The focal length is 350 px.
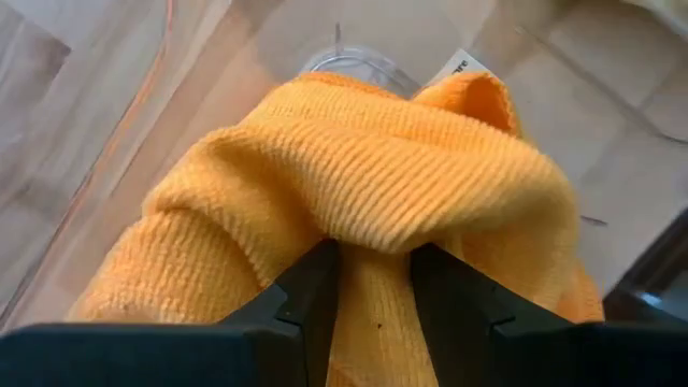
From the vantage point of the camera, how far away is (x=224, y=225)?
0.282 feet

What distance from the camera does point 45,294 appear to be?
170 millimetres

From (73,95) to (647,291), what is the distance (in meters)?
0.295

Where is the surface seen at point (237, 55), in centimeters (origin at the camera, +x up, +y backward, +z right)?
(6.3, -15.4, -4.9)

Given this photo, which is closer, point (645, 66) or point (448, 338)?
point (448, 338)

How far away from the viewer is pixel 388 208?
0.259 feet

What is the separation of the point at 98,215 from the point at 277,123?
12.7cm

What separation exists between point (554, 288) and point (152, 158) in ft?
0.555

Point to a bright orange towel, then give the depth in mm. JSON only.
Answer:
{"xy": [366, 184], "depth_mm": 81}

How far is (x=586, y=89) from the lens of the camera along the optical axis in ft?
0.526

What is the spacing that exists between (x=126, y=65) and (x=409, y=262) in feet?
0.490

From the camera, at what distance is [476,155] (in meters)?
0.086

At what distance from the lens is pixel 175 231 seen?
8.5cm

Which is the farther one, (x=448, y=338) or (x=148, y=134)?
(x=148, y=134)

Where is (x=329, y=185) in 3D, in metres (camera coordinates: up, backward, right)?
(0.003, -0.084, -0.004)

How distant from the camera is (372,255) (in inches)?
3.60

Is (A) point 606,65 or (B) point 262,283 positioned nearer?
(B) point 262,283

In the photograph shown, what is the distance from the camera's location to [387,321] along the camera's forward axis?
0.092 metres
